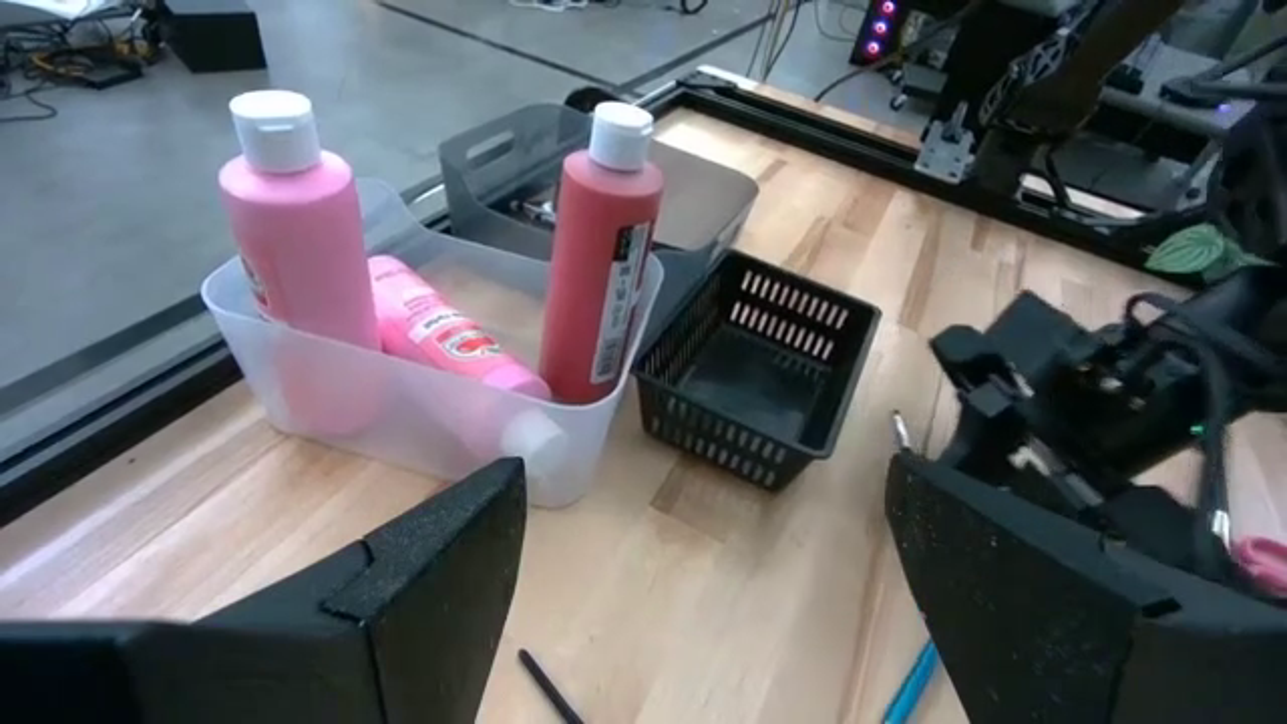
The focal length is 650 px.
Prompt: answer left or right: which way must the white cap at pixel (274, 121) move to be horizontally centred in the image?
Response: right

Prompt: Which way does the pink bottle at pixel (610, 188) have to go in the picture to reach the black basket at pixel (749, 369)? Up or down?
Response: down

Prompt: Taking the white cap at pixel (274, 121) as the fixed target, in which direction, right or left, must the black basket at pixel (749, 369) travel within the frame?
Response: left

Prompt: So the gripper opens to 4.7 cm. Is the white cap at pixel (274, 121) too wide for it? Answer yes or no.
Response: No

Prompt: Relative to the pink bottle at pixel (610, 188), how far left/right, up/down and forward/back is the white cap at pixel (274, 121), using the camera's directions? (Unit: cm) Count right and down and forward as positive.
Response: (-12.1, -0.9, -5.9)

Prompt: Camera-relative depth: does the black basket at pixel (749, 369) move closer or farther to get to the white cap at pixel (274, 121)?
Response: closer

